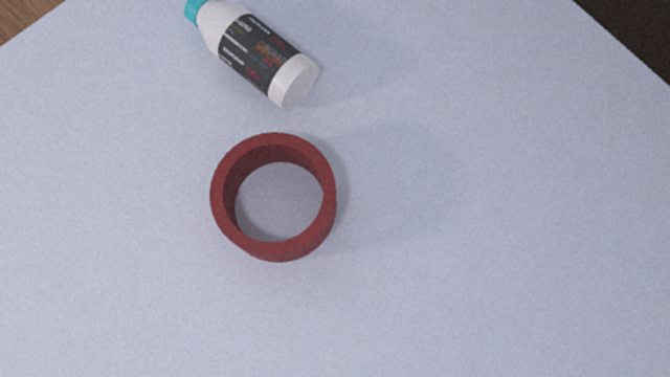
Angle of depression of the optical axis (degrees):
76 degrees
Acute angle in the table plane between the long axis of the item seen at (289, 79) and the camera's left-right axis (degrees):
41 degrees
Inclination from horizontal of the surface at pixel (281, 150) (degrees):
90 degrees
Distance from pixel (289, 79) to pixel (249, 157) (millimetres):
70 mm
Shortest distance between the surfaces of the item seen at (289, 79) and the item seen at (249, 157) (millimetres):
30 mm
